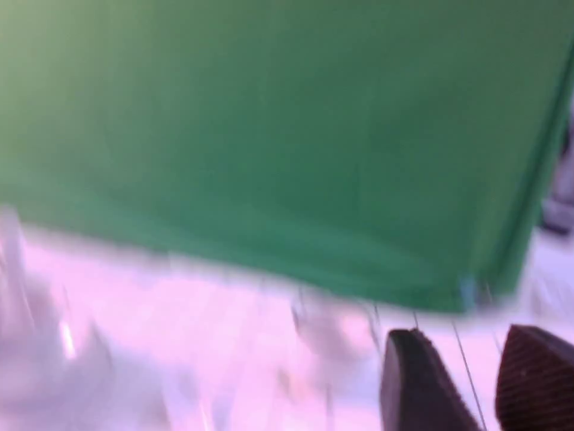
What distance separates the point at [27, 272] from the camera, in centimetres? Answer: 65.5 centimetres
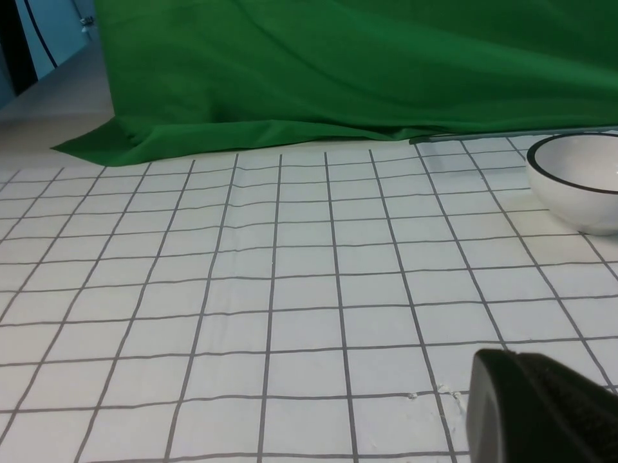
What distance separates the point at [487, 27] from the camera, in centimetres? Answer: 59.6 centimetres
